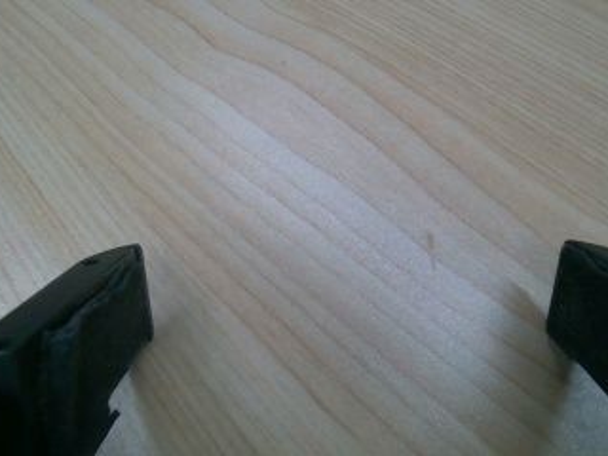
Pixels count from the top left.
From the camera, how far is point (536, 223) (centimetres)? 11.3 centimeters
Depth ordering question: point (337, 375) in front of point (103, 109) relative to the camera? yep
Work out how far point (333, 331) is from the camera's viewpoint. In centimetres, please. 10.1 centimeters
What's the camera's distance to point (586, 436) (centimetres)? 9.1 centimeters
How far is point (4, 304) from me, looking through this camera (centimetres)? 10.4 centimeters
